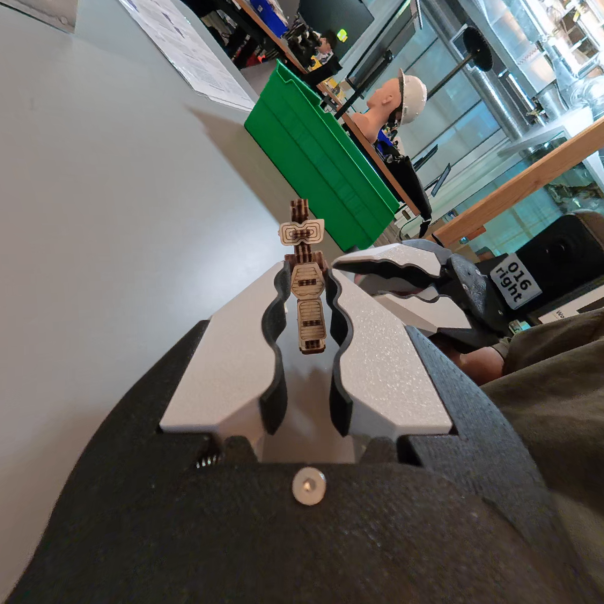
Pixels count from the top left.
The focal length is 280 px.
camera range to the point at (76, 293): 5.7 inches.
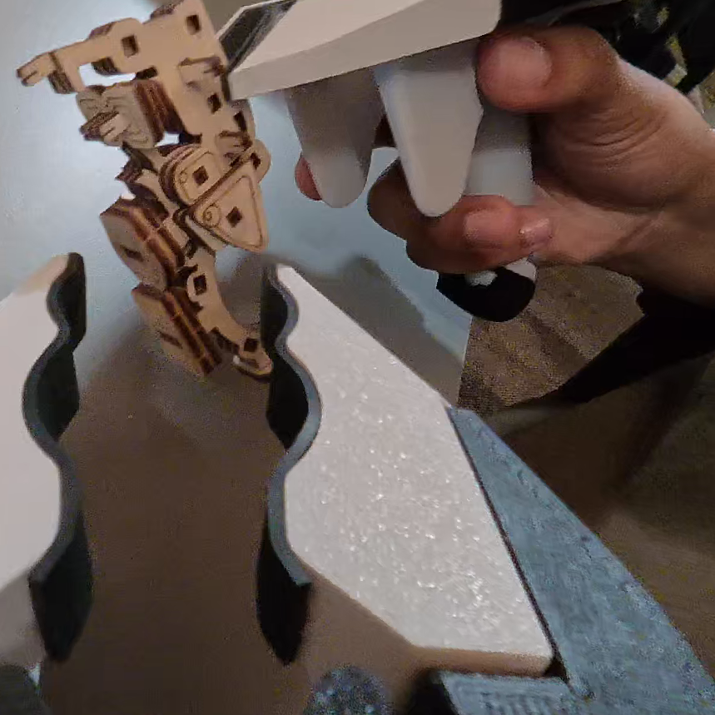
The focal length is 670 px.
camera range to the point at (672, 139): 9.4 inches.
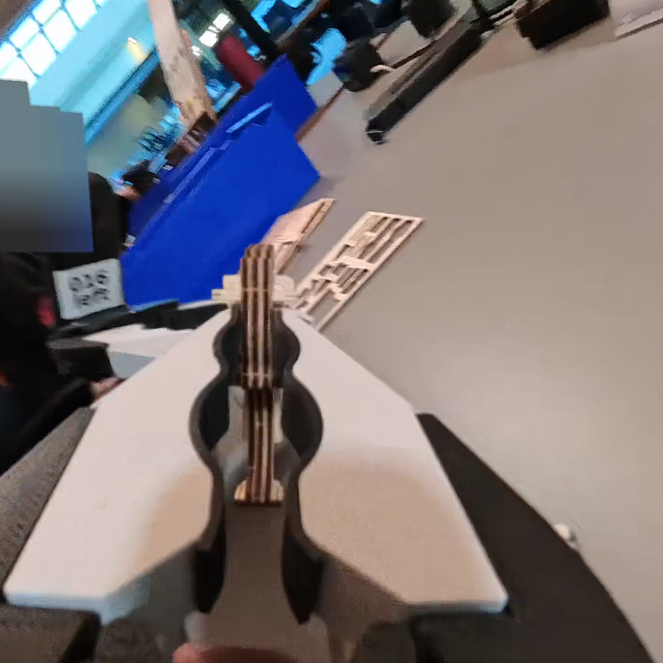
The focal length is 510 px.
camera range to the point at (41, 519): 2.6 inches.
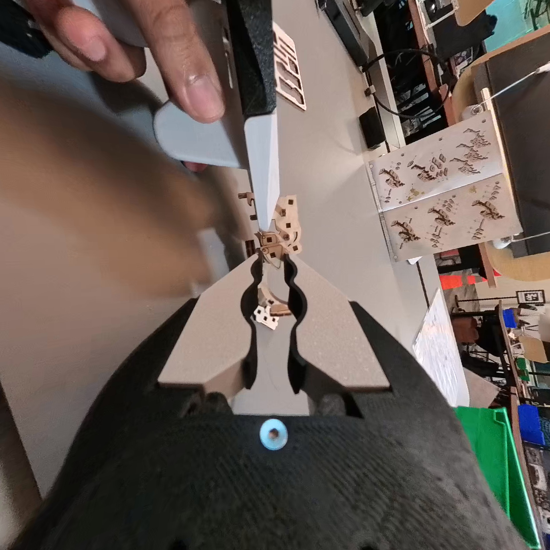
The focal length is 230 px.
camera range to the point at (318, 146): 11.3 inches.
